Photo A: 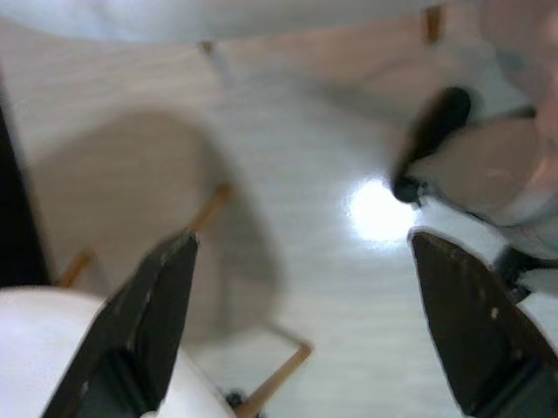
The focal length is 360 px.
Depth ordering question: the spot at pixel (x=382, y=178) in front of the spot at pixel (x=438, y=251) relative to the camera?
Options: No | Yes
No
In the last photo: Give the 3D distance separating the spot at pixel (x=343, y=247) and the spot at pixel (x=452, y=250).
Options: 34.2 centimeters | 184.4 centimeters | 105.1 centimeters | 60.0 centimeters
60.0 centimeters
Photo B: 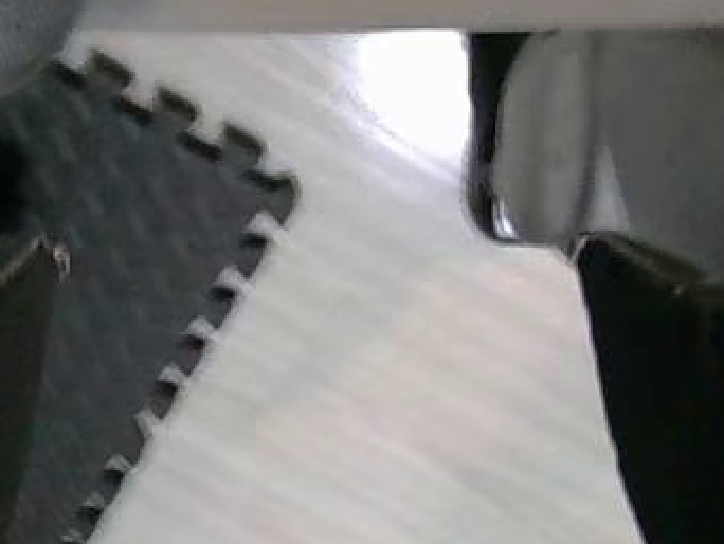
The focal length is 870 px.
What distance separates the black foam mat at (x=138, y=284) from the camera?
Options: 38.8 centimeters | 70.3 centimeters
70.3 centimeters
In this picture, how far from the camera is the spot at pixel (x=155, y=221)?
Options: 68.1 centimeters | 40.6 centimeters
68.1 centimeters
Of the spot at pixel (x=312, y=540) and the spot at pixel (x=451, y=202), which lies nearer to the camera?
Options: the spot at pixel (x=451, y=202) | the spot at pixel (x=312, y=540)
the spot at pixel (x=451, y=202)
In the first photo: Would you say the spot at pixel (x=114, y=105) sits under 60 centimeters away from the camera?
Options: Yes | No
No
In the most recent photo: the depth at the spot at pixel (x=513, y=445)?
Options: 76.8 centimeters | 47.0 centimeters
76.8 centimeters
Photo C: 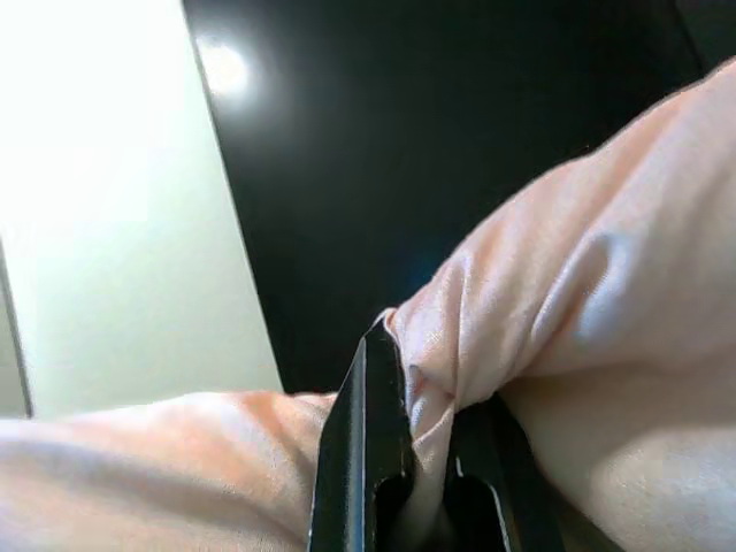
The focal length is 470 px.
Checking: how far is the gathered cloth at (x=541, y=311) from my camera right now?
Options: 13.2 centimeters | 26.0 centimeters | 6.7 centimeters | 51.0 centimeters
6.7 centimeters
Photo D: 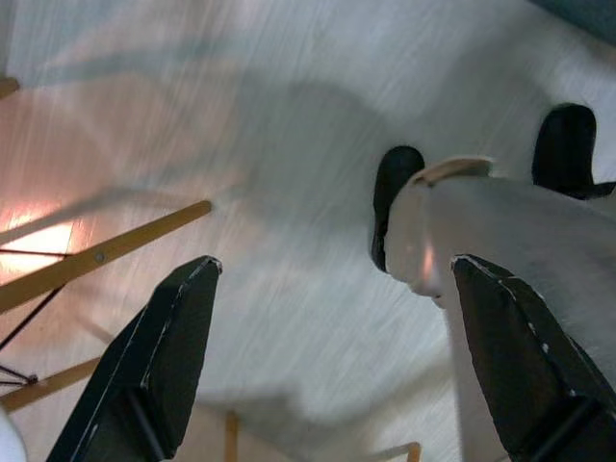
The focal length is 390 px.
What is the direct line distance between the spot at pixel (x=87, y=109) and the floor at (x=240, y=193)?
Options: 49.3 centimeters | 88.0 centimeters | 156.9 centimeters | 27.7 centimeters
27.7 centimeters
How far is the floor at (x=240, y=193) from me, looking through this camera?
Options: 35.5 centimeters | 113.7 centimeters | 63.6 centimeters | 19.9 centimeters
63.6 centimeters
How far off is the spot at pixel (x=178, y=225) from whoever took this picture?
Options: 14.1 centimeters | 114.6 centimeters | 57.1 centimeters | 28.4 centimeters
57.1 centimeters
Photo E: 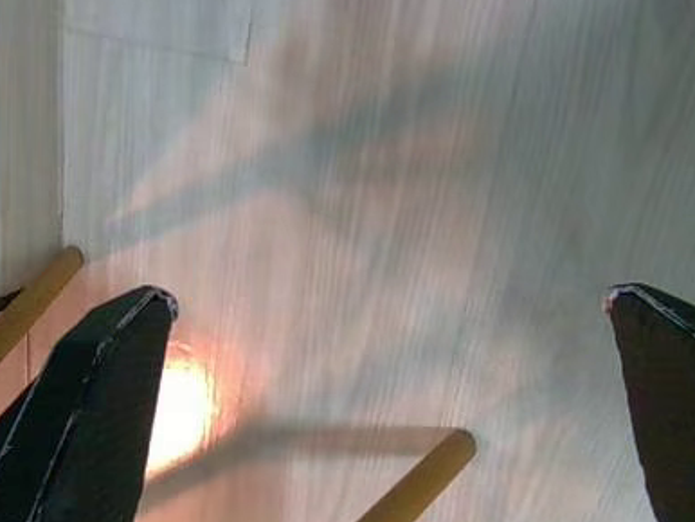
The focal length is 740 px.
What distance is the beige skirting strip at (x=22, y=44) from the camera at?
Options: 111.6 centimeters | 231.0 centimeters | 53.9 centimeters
53.9 centimeters
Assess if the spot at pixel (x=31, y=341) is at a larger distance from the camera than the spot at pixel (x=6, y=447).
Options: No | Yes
Yes
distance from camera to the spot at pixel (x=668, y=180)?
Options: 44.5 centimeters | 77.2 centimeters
44.5 centimeters
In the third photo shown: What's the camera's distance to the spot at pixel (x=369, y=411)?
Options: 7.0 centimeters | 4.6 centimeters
7.0 centimeters
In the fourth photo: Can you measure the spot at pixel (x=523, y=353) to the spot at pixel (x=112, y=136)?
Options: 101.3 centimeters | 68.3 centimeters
68.3 centimeters
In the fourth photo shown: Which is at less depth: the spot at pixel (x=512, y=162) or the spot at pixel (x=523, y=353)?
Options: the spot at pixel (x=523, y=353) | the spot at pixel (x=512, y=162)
the spot at pixel (x=523, y=353)
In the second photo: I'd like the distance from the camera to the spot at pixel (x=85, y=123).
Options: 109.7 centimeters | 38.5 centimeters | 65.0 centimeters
65.0 centimeters
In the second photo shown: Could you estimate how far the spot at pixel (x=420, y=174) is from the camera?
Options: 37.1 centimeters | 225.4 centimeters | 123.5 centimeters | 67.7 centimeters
67.7 centimeters
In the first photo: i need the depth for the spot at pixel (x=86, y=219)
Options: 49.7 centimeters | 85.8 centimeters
85.8 centimeters
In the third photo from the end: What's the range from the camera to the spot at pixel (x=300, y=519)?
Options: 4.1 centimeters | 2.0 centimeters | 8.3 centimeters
8.3 centimeters
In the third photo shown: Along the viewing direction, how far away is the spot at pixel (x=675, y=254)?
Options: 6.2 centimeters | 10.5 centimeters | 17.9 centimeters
6.2 centimeters
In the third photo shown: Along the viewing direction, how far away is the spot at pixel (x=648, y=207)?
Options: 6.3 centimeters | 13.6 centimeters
6.3 centimeters
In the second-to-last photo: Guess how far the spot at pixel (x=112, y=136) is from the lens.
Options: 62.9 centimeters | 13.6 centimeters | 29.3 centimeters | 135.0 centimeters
62.9 centimeters
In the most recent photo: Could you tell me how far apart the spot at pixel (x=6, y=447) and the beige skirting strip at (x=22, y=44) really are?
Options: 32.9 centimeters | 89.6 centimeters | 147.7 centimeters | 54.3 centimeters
54.3 centimeters
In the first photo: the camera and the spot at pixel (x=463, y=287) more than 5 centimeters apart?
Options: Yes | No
Yes
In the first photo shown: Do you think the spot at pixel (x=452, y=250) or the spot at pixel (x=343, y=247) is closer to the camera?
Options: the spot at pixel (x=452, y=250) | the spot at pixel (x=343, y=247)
the spot at pixel (x=452, y=250)
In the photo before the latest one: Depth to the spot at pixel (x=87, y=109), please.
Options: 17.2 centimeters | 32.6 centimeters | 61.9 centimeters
61.9 centimeters
